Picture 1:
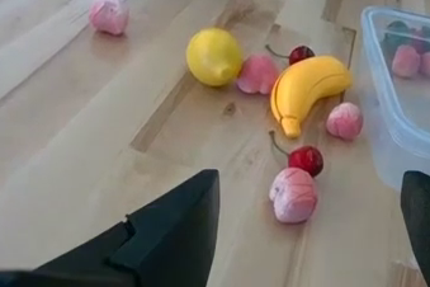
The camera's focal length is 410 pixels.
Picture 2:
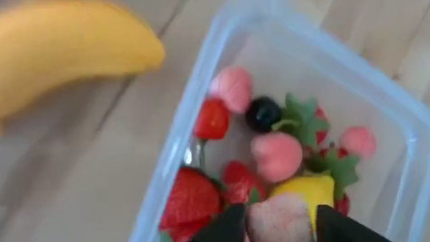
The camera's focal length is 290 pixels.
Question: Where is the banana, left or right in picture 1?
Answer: Right

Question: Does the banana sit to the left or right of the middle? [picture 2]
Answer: Left

